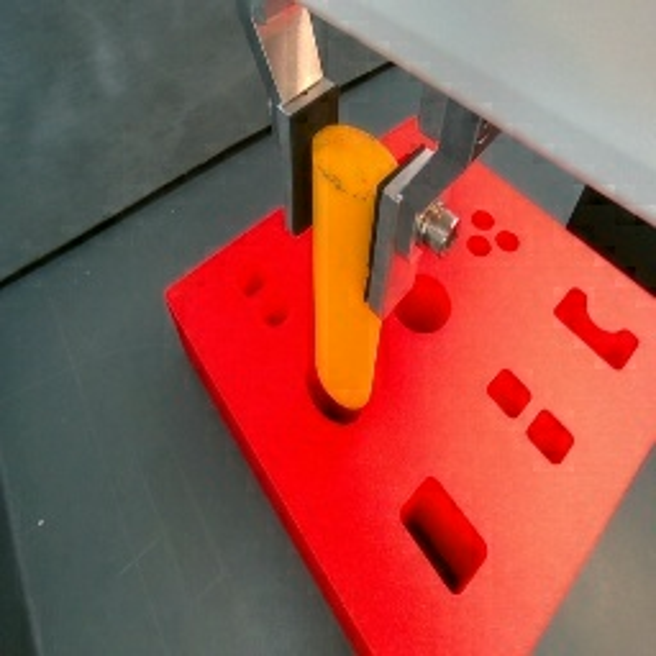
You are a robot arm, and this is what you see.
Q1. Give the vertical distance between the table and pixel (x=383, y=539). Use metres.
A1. About 0.050 metres

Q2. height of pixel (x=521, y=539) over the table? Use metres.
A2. About 0.050 metres

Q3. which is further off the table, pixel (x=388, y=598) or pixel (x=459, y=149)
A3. Pixel (x=459, y=149)

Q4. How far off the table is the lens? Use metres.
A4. About 0.237 metres

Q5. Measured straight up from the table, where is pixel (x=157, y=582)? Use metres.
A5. About 0.000 metres

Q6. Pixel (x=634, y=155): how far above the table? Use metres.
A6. About 0.201 metres

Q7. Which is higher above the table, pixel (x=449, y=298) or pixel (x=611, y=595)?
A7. Pixel (x=449, y=298)

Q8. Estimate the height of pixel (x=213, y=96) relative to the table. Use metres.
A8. About 0.035 metres

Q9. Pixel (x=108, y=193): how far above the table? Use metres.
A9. About 0.017 metres

